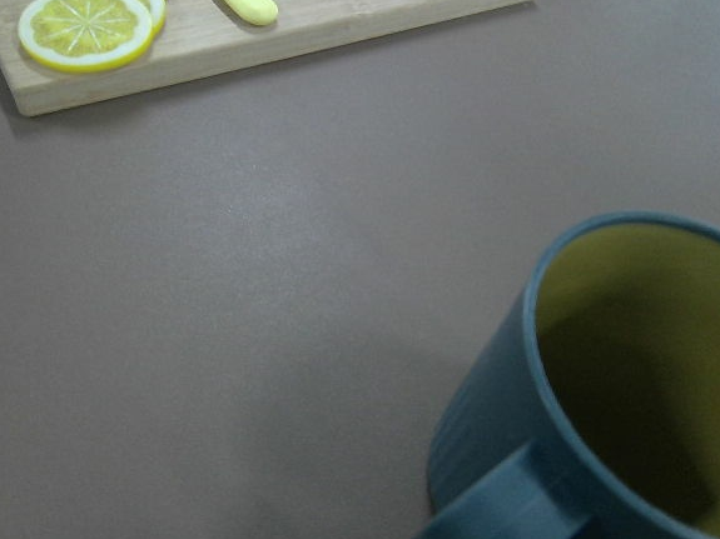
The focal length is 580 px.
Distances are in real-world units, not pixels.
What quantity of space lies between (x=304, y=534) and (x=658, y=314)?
0.13m

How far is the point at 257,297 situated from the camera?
23.1 cm

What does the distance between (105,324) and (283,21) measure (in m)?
0.19

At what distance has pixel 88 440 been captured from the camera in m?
0.19

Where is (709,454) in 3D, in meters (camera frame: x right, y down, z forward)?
(0.103, 0.055, 0.172)

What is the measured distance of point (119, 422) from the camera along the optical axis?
0.19 meters

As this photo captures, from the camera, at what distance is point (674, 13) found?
0.43 metres

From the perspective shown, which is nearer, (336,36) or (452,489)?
(452,489)

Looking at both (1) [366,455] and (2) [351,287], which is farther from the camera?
(2) [351,287]

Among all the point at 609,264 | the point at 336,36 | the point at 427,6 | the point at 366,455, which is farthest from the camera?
the point at 427,6

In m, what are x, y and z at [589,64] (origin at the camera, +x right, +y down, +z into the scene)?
(0.143, -0.128, 0.368)

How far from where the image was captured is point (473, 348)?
9.18 inches

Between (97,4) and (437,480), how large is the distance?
26.4 cm

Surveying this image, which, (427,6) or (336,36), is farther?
(427,6)

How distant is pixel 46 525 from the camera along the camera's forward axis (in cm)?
17.2

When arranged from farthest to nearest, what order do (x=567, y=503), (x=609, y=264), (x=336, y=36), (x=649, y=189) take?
(x=336, y=36) > (x=649, y=189) > (x=609, y=264) > (x=567, y=503)

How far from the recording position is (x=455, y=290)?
0.25 m

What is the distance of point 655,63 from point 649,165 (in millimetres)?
106

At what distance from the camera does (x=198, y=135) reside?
27.7 centimetres

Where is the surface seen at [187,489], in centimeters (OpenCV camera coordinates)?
(-5.5, 7.1, 18.5)

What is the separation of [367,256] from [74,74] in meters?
0.16

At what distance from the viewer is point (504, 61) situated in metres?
0.35

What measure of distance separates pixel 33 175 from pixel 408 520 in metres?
0.21
